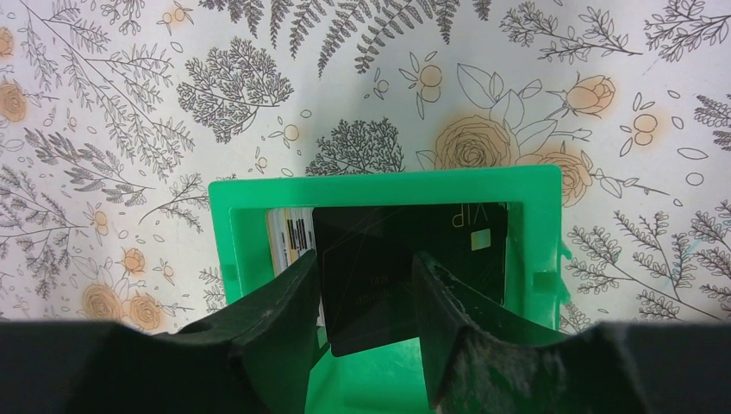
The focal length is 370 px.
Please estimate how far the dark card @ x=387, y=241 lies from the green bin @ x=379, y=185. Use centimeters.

~3 cm

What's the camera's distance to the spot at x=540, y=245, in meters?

~0.12 m

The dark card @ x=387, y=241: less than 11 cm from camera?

No

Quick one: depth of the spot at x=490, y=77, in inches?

~7 in

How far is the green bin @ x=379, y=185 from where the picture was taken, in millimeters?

~123 mm

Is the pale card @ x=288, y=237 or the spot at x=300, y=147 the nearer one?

The pale card @ x=288, y=237

